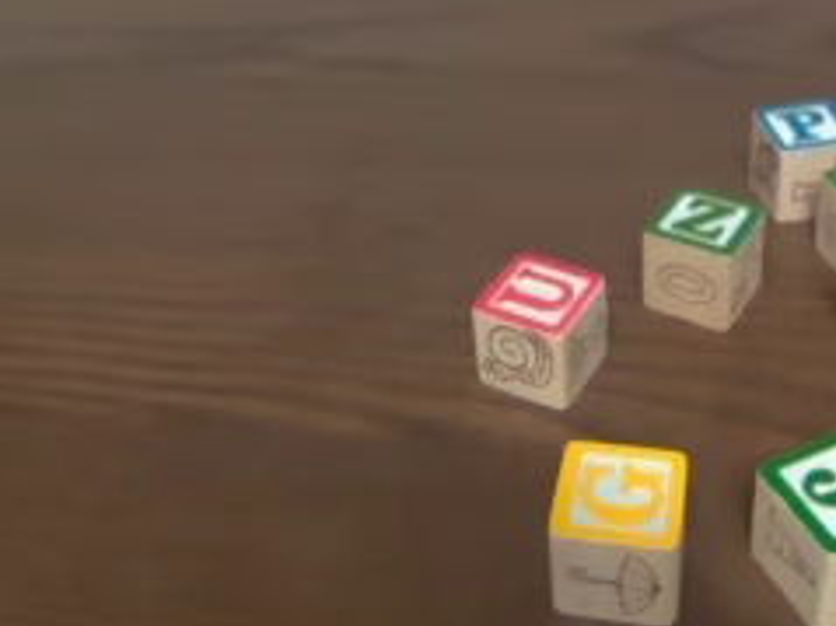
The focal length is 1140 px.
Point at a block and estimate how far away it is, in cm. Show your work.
Position in the image: (624, 484)
Opposite edges: (611, 619), (622, 444)
Apparent span = √((622 - 611)² + (619 - 444)²) = 175 px
Physical span ≈ 4.1 cm
Distance = focal length × physical span / apparent span = 1140 × 4.1 / 175 = 26.7 cm
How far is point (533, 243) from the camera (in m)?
0.40
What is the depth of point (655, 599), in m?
0.27
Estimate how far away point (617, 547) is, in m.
0.26
